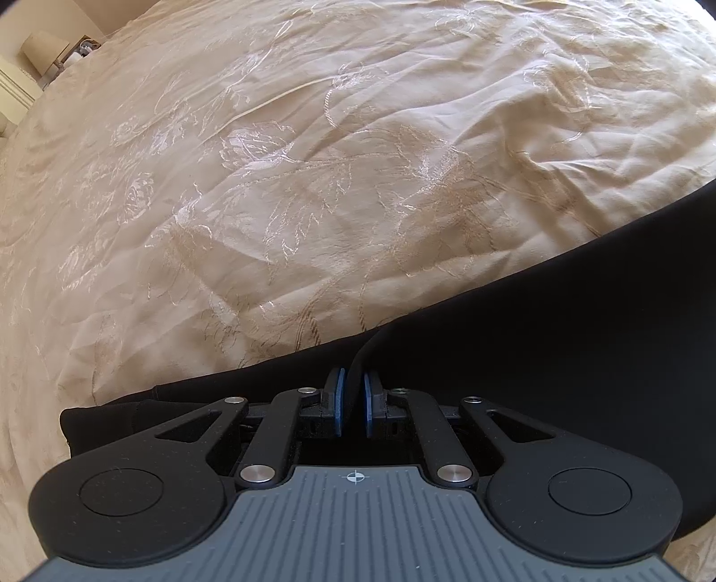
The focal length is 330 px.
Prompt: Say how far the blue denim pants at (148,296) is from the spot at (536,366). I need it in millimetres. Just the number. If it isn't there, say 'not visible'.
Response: not visible

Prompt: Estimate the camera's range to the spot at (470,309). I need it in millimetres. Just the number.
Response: 126

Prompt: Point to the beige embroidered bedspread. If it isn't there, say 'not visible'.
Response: (313,156)

